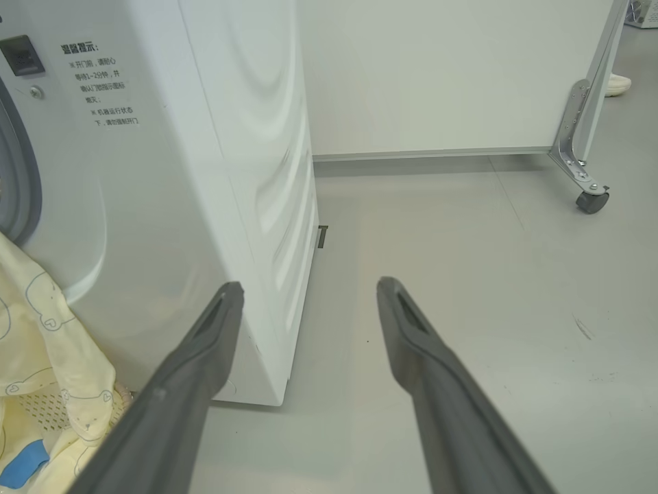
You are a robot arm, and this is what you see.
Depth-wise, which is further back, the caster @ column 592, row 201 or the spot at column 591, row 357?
the caster @ column 592, row 201
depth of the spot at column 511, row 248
689 mm
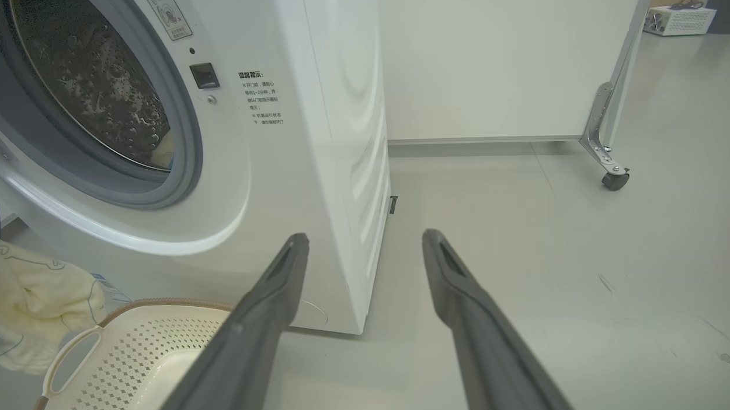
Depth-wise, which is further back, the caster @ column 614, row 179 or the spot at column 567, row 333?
the caster @ column 614, row 179
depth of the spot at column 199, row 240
431 mm
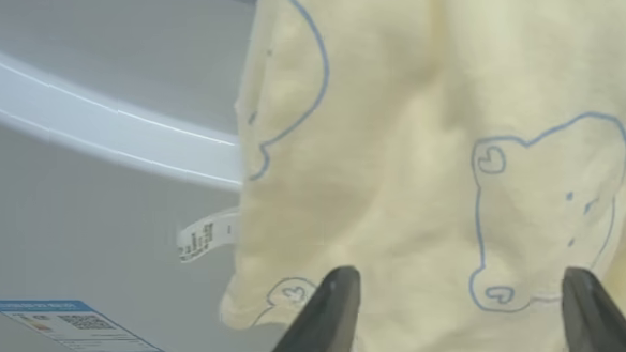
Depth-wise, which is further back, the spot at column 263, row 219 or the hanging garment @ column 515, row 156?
the spot at column 263, row 219
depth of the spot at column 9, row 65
194 mm
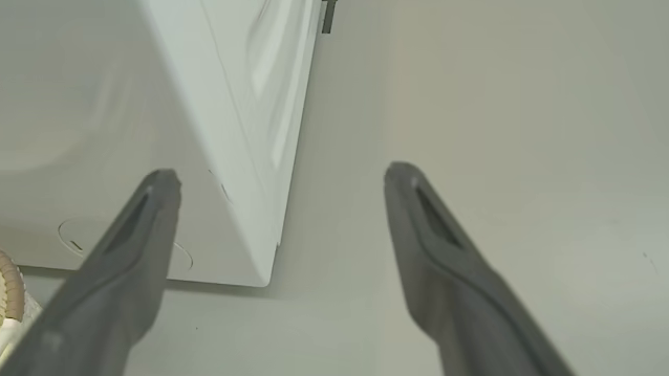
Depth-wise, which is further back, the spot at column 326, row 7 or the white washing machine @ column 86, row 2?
the spot at column 326, row 7
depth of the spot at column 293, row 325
451 mm
